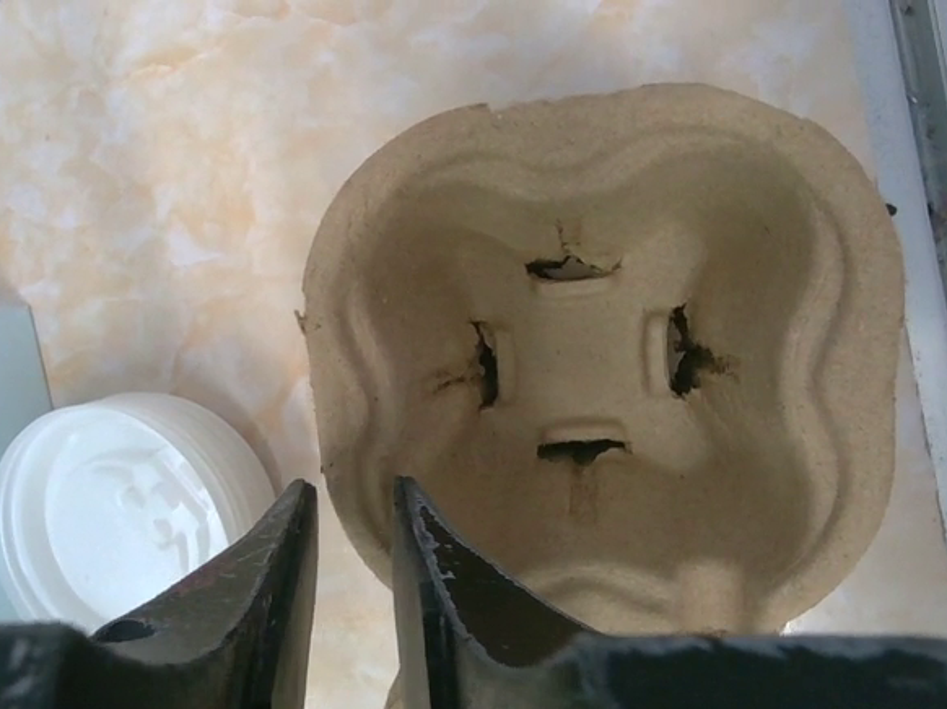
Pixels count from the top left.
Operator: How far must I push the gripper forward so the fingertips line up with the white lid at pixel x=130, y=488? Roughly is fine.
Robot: around 4 centimetres
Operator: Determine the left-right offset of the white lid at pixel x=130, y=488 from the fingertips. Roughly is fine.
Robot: left 7 centimetres
